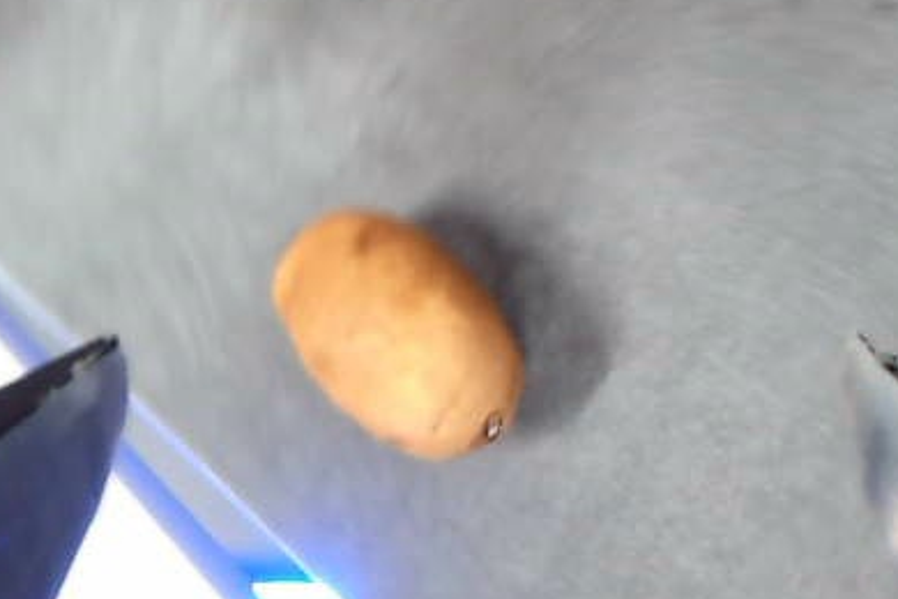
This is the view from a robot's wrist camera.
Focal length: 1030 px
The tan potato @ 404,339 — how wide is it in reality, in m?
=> 0.056 metres
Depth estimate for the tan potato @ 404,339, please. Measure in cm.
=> 30.9 centimetres
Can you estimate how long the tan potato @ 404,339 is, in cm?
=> 9.0 centimetres
